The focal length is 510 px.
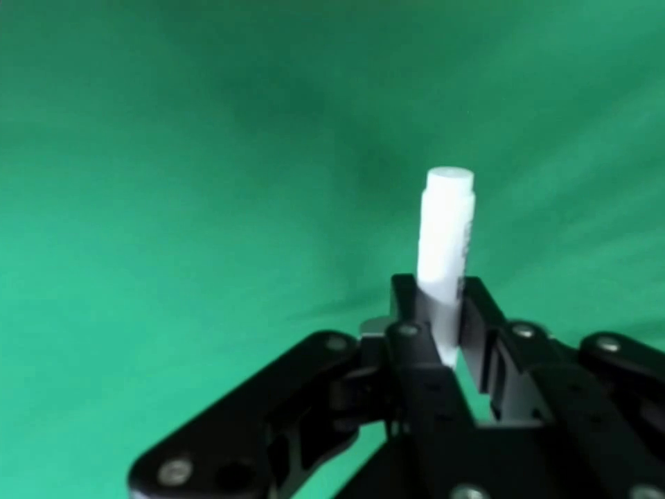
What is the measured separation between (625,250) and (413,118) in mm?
134

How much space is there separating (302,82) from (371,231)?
90mm

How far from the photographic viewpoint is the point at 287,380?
4.22 inches

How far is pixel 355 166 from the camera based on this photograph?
28.1 centimetres

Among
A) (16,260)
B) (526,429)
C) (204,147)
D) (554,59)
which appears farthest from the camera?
(16,260)

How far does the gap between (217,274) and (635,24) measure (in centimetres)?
25.9

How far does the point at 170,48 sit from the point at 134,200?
3.45 inches

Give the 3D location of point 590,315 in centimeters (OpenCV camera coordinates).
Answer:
(14.2, 3.6, 27.4)

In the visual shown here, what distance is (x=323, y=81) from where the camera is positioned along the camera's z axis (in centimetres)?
27.7

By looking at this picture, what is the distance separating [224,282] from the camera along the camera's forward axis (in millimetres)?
300

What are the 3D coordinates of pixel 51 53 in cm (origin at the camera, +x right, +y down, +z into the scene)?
(-15.9, -11.1, 29.4)

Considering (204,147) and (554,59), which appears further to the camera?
(204,147)

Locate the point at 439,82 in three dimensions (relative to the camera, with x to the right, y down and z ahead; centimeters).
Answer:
(5.7, -8.9, 26.9)

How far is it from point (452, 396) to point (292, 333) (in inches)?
8.26

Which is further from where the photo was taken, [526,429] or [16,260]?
[16,260]

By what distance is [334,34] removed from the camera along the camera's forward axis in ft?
0.894

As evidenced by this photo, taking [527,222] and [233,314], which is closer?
[527,222]

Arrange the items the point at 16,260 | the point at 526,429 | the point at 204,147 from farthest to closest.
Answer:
the point at 16,260
the point at 204,147
the point at 526,429

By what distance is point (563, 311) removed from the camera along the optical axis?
276mm

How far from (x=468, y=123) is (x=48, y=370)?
11.50 inches

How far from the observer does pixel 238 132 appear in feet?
0.940

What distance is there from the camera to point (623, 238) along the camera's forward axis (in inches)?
10.51

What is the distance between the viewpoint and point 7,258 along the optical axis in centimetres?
31.5
